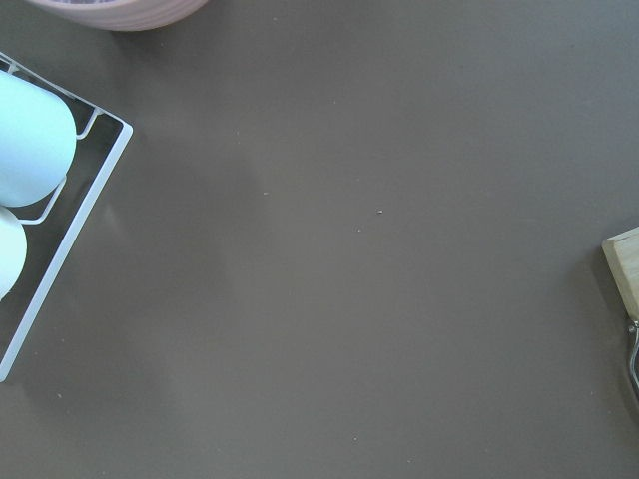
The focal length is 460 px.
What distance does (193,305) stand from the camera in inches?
14.10

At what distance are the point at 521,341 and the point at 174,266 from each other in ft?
0.89

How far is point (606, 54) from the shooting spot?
0.36m

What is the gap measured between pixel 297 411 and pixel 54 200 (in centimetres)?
24.7

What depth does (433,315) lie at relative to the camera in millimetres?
353

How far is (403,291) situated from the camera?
355mm

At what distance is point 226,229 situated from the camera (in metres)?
0.36

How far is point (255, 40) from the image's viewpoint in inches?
14.39

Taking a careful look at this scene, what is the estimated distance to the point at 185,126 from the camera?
1.194ft

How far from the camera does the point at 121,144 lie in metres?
0.36

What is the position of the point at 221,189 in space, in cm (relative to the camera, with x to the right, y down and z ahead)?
(-7.7, -4.1, 36.1)

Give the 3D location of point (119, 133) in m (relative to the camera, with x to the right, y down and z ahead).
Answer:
(-0.156, -0.085, 0.361)

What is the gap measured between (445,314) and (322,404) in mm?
116

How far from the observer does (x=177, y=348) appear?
14.06 inches

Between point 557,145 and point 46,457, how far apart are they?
46.1 centimetres

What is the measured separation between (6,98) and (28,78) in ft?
0.48

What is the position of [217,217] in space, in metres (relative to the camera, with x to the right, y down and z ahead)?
(-0.080, -0.020, 0.360)

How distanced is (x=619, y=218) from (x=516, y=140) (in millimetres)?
98
